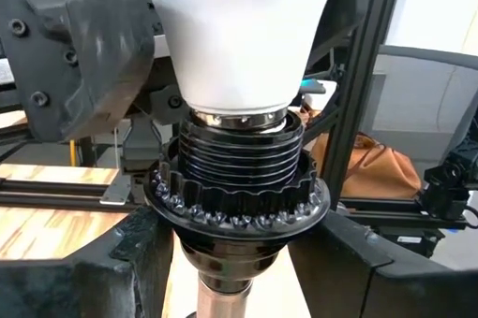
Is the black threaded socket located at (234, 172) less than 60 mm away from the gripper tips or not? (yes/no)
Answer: yes
